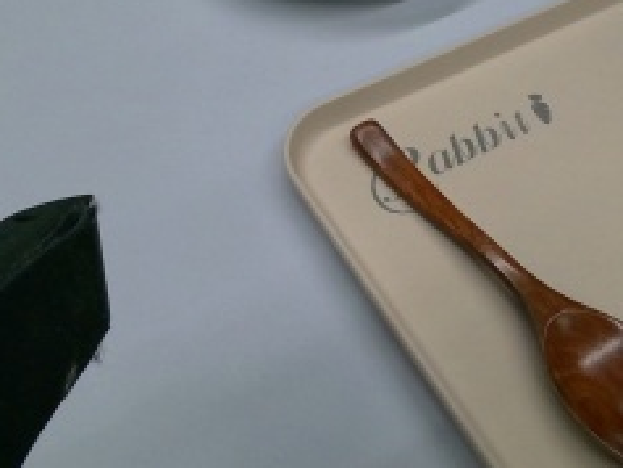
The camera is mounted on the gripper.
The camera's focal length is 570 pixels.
camera range to the spot at pixel (240,111) - 28.4 cm.
depth at the spot at pixel (440,153) - 25.5 cm.
camera range to the spot at pixel (474,43) - 27.8 cm.
the spot at pixel (558,382) camera depth - 18.7 cm.
